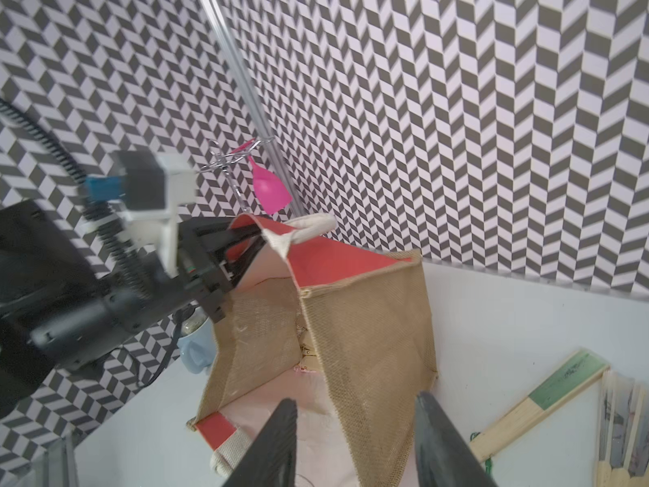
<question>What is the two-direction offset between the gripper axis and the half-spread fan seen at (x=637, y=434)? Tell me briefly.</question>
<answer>About 33.5 cm to the right and 21.4 cm down.</answer>
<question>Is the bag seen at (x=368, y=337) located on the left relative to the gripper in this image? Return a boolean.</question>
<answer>False</answer>
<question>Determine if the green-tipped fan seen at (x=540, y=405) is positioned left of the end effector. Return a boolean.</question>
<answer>False</answer>
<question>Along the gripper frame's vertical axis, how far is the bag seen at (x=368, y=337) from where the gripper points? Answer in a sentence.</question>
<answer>The up/down offset of the bag seen at (x=368, y=337) from the tool axis, in the end effector's frame, is 9.0 cm down.</answer>
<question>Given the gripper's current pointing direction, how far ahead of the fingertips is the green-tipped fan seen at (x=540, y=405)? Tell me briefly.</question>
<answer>About 16.6 cm, forward only.</answer>
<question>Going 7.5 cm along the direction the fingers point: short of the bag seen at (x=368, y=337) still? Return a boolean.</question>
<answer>True</answer>
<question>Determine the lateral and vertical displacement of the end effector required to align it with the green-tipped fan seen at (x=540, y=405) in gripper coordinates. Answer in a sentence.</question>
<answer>The alignment correction needed for the green-tipped fan seen at (x=540, y=405) in the gripper's frame is 26.5 cm to the right and 23.0 cm down.</answer>
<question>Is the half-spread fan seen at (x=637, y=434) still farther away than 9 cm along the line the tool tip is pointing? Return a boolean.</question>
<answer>True</answer>
